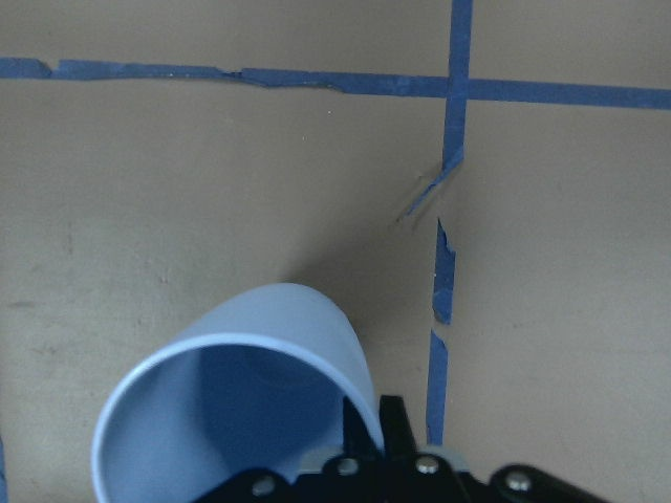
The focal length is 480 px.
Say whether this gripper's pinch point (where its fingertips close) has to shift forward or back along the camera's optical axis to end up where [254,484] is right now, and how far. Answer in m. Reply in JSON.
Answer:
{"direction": "back", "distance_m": 0.056}

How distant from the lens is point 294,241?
0.251 m

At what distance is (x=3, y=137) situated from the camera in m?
0.244

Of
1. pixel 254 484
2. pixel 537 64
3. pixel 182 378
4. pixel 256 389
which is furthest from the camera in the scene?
pixel 537 64

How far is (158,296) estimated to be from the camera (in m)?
0.254

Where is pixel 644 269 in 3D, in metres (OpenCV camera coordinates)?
(0.159, 0.011, 0.255)

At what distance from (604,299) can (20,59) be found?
12.74 inches

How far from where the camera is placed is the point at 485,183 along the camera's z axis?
24.9 centimetres

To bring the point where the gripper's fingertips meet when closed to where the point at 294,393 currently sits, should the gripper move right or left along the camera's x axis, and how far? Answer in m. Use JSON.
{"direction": "left", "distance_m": 0.033}

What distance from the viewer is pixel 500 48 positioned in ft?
0.793

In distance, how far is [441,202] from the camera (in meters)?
0.250

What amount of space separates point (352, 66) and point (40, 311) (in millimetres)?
207

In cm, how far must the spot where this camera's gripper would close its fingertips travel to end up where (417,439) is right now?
11.9

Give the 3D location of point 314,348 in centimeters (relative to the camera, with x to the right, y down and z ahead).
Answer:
(-0.8, 2.8, 13.5)

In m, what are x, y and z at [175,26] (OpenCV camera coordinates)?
(-0.082, -0.109, 0.239)

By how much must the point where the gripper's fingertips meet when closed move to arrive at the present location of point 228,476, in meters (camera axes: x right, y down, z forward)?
(-0.052, 0.022, 0.015)

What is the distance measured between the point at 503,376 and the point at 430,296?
0.060 metres

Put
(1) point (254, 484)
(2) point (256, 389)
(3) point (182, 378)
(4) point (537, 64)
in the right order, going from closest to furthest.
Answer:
(1) point (254, 484) → (3) point (182, 378) → (2) point (256, 389) → (4) point (537, 64)

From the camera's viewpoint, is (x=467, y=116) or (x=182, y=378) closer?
(x=182, y=378)

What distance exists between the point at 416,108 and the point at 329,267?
0.092 m

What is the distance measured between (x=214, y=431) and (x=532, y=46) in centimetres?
23.1

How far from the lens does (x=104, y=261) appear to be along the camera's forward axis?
252 millimetres

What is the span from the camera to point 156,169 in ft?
0.809

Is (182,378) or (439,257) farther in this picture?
(439,257)

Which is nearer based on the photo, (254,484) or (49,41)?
(254,484)

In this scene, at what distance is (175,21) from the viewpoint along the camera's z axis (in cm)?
23.8

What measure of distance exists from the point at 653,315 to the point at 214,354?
8.92 inches
